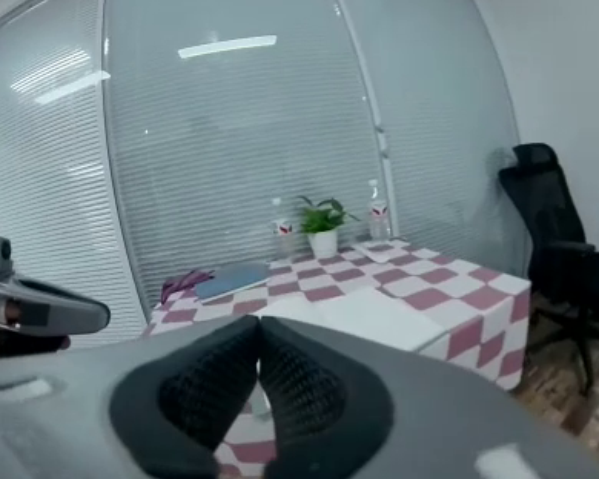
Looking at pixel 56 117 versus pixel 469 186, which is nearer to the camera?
pixel 56 117

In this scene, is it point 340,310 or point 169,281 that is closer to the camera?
point 340,310

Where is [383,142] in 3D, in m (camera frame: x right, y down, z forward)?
(0.356, -0.389, 0.893)

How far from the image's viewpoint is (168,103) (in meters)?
0.684

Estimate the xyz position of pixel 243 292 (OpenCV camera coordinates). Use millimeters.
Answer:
(-152, 150, 632)

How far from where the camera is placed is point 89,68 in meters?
0.550

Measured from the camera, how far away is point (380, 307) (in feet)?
1.497

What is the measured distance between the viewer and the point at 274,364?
0.100 meters

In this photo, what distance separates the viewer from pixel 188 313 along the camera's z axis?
1.750 ft

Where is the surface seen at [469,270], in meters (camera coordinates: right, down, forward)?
(0.406, 0.085, 0.514)

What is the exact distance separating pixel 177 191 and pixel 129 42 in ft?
2.293

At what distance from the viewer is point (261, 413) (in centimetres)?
28.9

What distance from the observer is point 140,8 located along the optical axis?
547 millimetres

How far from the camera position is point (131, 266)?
0.769m

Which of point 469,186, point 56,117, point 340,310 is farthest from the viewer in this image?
point 469,186

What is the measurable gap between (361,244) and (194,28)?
1.095 meters

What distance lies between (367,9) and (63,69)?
144.4 cm

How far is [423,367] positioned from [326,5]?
1266 millimetres

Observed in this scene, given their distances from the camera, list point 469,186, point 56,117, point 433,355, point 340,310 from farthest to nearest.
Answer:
point 469,186 → point 56,117 → point 340,310 → point 433,355

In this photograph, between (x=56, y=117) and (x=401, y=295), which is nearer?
(x=401, y=295)

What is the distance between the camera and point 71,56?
50.5 centimetres

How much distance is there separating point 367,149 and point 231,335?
0.945 metres

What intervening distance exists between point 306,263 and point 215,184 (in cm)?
42.8
